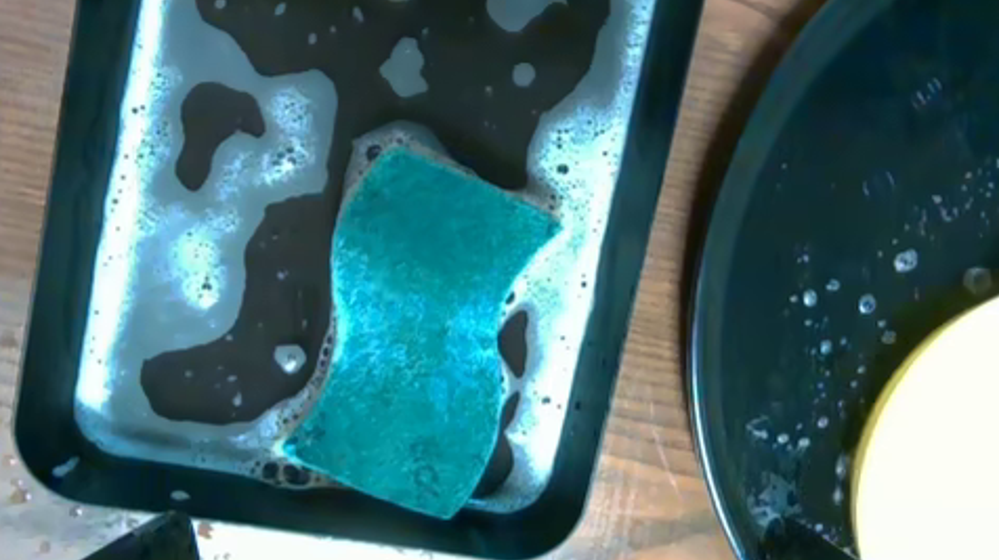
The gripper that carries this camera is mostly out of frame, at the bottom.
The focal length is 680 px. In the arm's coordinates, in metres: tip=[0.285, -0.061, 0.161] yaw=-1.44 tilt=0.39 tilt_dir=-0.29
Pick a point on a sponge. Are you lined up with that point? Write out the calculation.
Sponge: pixel (427, 332)
Going straight down, the gripper lands at: (407, 367)
Error right in the image ≈ 0.007 m
Error up in the image ≈ 0.012 m
Image right, in the arm's axes = (cos(yaw), sin(yaw)) = (cos(-1.44), sin(-1.44)) = (0.130, -0.991)
Image up, in the arm's axes = (-sin(yaw), cos(yaw)) = (0.991, 0.130)
Move = error right × image right + error up × image up = 0.007 × (0.130, -0.991) + 0.012 × (0.991, 0.130) = (0.013, -0.005) m
Goal = tip + move = (0.285, -0.061) + (0.013, -0.005) = (0.298, -0.066) m
Distance to move = √(0.013² + (-0.005)²) = 0.014 m
Lined up (within 0.02 m)? 0.014 < 0.02, so yes
